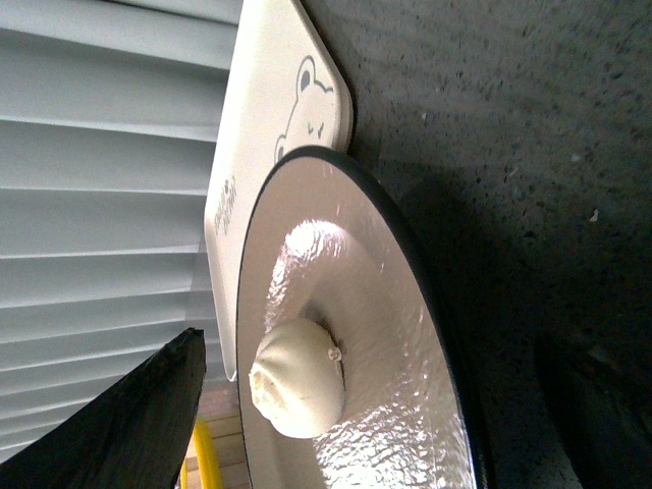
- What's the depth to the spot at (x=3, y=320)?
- 76.9 cm
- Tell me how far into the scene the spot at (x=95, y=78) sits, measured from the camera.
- 46.6 cm
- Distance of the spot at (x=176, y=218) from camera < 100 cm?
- Yes
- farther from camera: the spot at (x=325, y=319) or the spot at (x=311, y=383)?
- The spot at (x=325, y=319)
